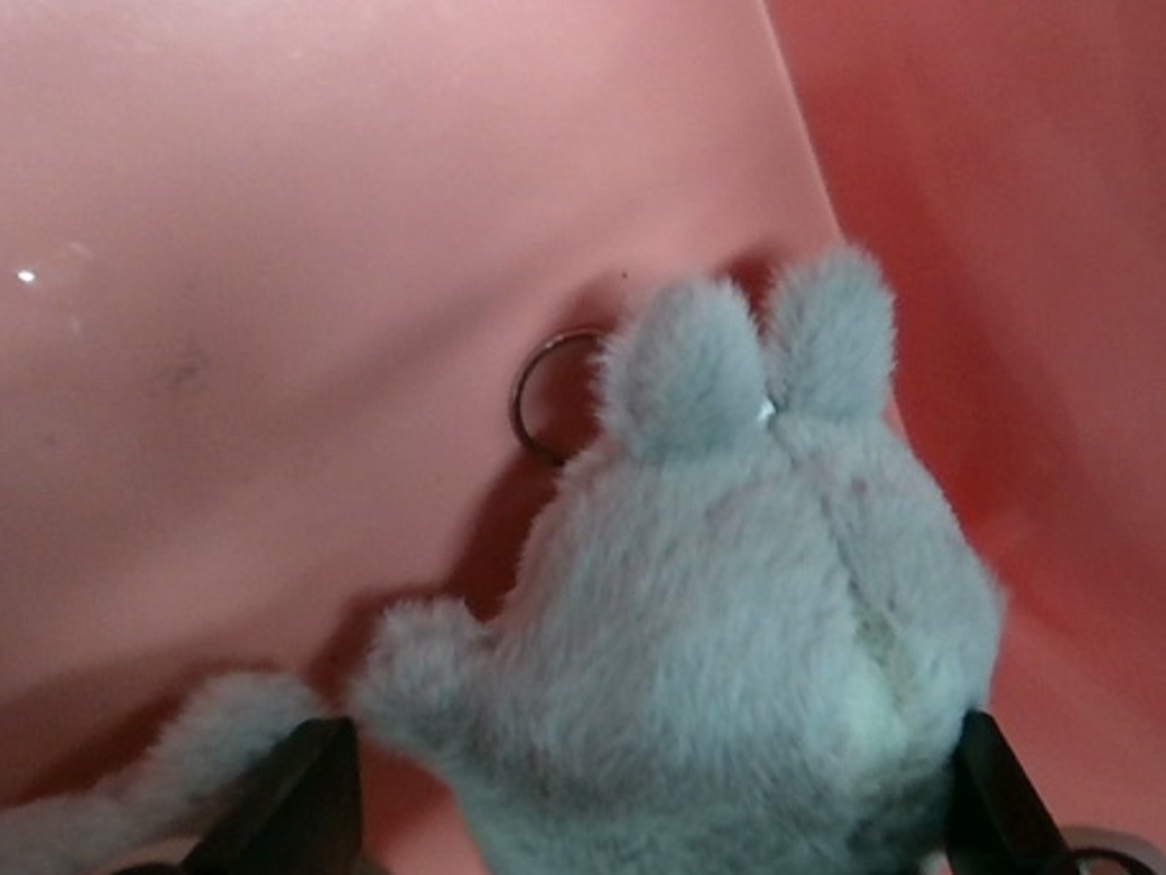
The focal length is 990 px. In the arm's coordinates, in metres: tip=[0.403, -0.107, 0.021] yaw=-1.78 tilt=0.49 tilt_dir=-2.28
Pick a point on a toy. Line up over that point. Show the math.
Toy: at (736, 623)
Spot straight below the gripper: (649, 733)
Gap right in the picture ~ 0.001 m
Gap up in the picture ~ 0.039 m
Picture right, in the arm's axes = (cos(yaw), sin(yaw)) = (cos(-1.78), sin(-1.78)) = (-0.208, -0.978)
Picture up, in the arm's axes = (-sin(yaw), cos(yaw)) = (0.978, -0.208)
Move = gap right * picture right + gap up * picture up = 0.001 * (-0.208, -0.978) + 0.039 * (0.978, -0.208) = (0.038, -0.009) m
Goal = tip + move = (0.403, -0.107) + (0.038, -0.009) = (0.441, -0.116) m
Distance to move = sqrt(0.038**2 + (-0.009)**2) = 0.039 m
Lined up already (within 0.02 m)? 0.039 >= 0.02, so no
